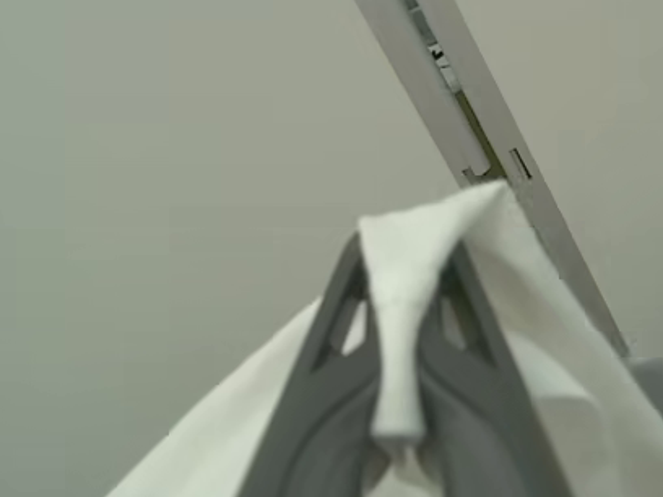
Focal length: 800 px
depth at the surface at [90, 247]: 92.9 cm
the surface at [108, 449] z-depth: 107.1 cm
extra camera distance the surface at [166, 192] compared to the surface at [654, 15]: 20.1 cm
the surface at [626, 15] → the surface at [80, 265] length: 64.8 cm
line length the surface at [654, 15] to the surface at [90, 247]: 64.4 cm
